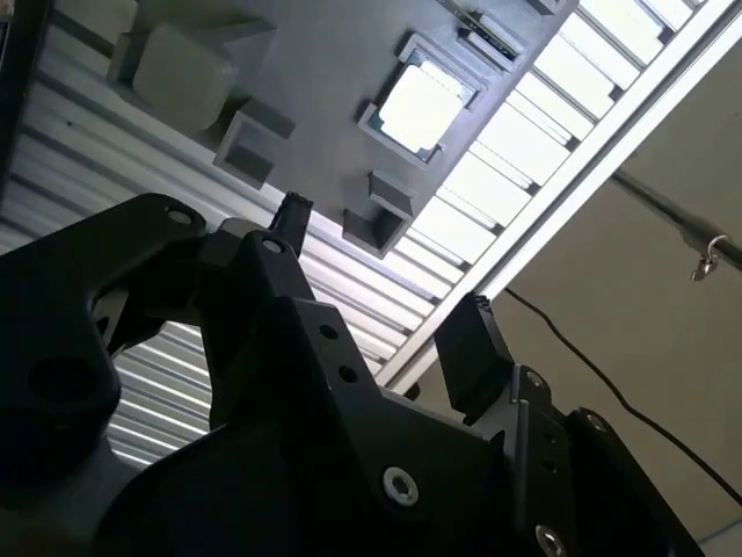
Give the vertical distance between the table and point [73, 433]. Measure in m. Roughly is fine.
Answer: 0.28
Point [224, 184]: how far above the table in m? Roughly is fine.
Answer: 0.00
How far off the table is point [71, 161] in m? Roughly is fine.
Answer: 0.00
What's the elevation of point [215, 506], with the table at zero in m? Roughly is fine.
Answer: 0.29
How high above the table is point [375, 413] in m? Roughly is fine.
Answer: 0.27
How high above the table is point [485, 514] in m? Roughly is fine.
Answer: 0.28
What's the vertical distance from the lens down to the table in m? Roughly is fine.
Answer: 0.32
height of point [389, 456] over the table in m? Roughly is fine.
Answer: 0.28
